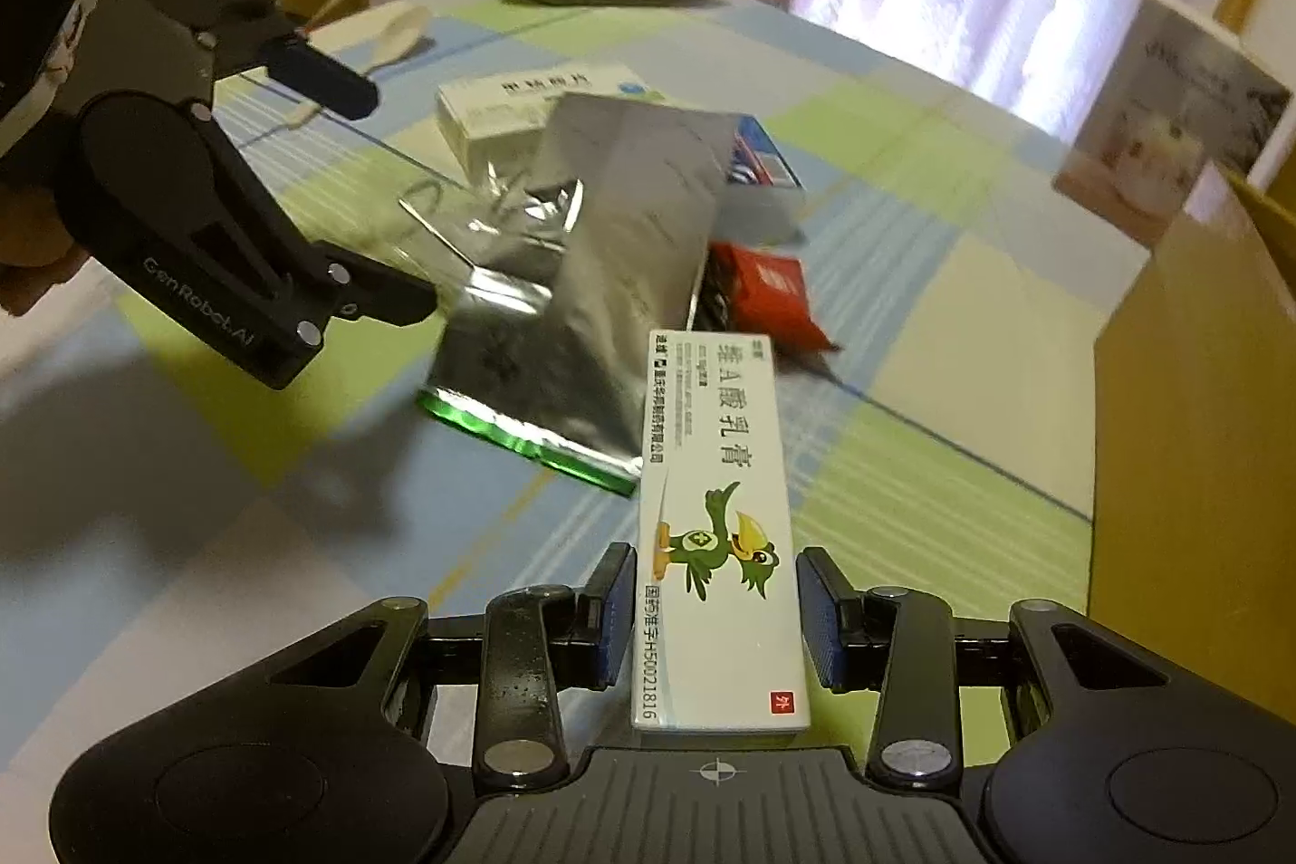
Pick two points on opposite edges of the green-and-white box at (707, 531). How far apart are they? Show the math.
Physical span ≈ 3.3 cm
Opposite edges: (639, 530), (790, 534)
Span in the image = √((790 - 639)² + (534 - 530)²) = 151 px
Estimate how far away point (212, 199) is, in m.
0.125
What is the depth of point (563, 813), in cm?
5.0
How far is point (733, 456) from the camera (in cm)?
15.9
